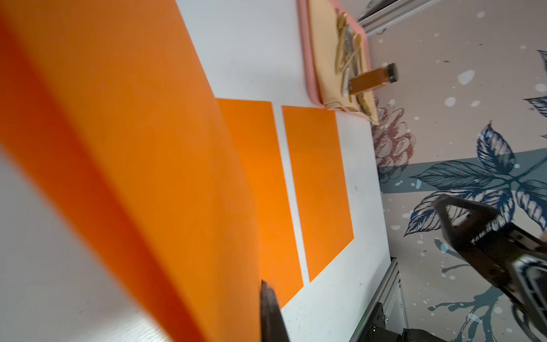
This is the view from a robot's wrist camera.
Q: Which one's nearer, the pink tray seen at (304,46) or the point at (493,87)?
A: the pink tray seen at (304,46)
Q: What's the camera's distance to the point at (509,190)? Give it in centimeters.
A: 60.5 cm
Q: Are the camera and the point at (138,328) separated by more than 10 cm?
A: yep
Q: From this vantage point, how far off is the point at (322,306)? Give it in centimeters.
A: 42.3 cm
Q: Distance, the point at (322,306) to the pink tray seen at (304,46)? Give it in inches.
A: 18.7 in
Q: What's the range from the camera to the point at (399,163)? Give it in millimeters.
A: 751 mm
